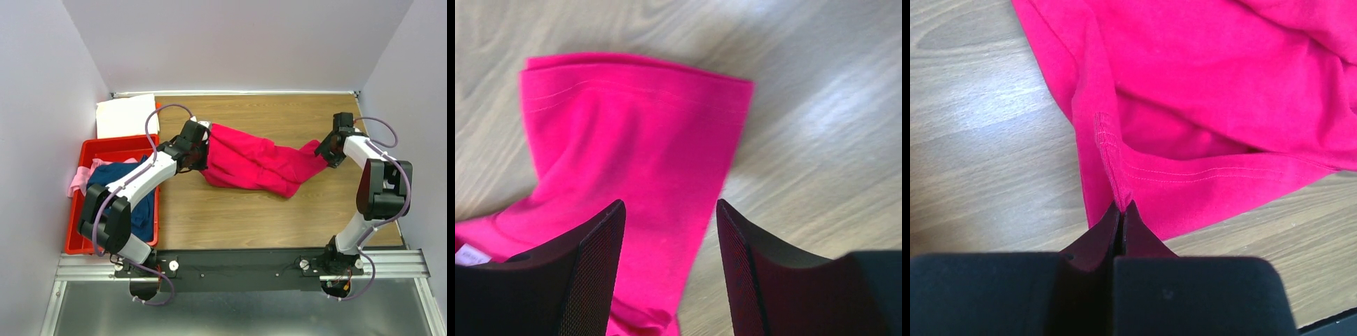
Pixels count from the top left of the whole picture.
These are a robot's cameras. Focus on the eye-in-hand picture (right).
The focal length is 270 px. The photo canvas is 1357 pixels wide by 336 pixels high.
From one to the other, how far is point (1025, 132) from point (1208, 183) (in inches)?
6.29

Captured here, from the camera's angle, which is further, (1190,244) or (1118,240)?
(1190,244)

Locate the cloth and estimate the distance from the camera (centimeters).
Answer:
[1202, 84], 22.6 centimeters

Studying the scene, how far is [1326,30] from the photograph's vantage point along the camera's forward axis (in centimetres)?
21.6

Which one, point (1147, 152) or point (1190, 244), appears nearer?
point (1147, 152)

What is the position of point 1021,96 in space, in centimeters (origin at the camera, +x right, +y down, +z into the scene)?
(-9.0, -5.9, 21.5)

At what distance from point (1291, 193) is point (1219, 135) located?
4.42 inches

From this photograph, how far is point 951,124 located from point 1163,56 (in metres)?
0.176

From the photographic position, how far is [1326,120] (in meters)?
0.244

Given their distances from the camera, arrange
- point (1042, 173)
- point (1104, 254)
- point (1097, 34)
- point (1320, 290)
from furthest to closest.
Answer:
point (1320, 290)
point (1042, 173)
point (1097, 34)
point (1104, 254)

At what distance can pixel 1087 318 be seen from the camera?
0.182 ft

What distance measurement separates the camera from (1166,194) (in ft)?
0.777

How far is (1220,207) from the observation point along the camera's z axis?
23.8cm

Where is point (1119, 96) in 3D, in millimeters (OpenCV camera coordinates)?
(-13, -61, 222)

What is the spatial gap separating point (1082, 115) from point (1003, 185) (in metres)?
0.099

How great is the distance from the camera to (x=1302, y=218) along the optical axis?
0.957 feet

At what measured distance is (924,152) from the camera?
21.3 cm

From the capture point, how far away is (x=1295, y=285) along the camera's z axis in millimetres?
313
